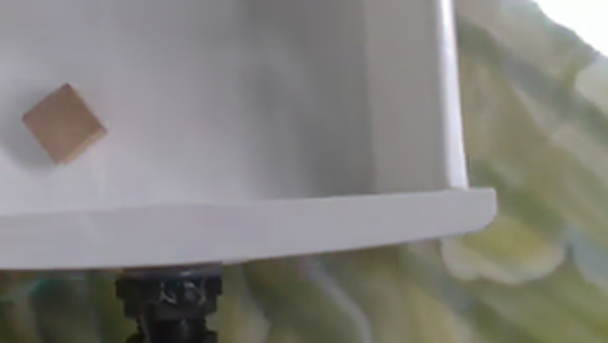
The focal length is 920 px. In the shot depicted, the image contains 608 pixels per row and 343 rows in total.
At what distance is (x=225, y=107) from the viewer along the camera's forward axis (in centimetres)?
29.2

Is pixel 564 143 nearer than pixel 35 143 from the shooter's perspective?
No

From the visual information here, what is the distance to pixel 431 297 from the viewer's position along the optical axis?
333 mm

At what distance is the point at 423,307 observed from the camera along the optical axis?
1.092ft

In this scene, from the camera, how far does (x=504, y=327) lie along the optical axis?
335 mm

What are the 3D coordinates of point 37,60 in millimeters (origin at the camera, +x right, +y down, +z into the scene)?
(-84, -35, 283)

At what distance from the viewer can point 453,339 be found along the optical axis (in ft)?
1.093

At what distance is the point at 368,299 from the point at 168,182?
87 millimetres

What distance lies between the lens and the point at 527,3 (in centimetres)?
34.4

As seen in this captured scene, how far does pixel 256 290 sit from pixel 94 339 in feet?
0.193

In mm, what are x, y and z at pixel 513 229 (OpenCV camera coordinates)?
(73, 20, 338)

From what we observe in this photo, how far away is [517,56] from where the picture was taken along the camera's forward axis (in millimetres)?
343

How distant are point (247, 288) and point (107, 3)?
111 mm

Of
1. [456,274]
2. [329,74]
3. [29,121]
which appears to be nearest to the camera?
[29,121]

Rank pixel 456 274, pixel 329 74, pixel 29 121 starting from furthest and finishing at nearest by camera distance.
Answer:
1. pixel 456 274
2. pixel 329 74
3. pixel 29 121

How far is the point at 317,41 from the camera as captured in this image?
296 mm

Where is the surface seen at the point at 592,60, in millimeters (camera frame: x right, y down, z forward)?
(103, -40, 345)

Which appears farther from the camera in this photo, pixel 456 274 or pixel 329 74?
pixel 456 274

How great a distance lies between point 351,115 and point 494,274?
0.084m

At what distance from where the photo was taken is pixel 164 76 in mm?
290

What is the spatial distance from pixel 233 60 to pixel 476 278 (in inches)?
4.62

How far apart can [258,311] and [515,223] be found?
0.314ft
